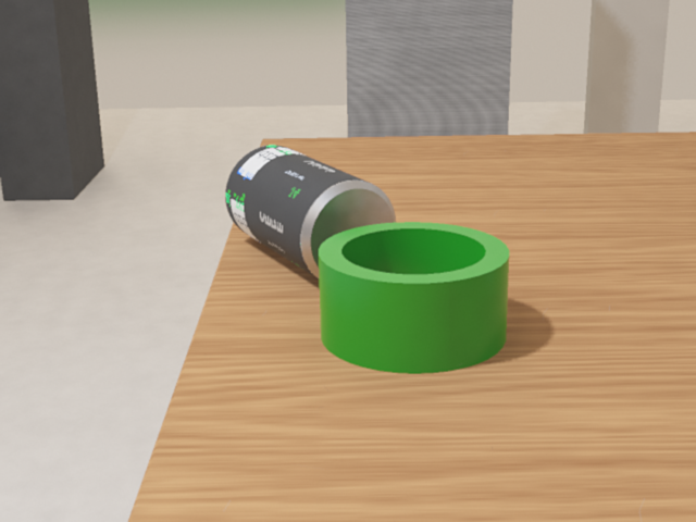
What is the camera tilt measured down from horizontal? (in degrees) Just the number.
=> 19
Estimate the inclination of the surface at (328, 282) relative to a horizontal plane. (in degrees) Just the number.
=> 90
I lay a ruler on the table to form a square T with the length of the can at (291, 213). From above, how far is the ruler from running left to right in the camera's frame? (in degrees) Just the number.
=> 29
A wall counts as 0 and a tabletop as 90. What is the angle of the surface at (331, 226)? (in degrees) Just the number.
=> 0
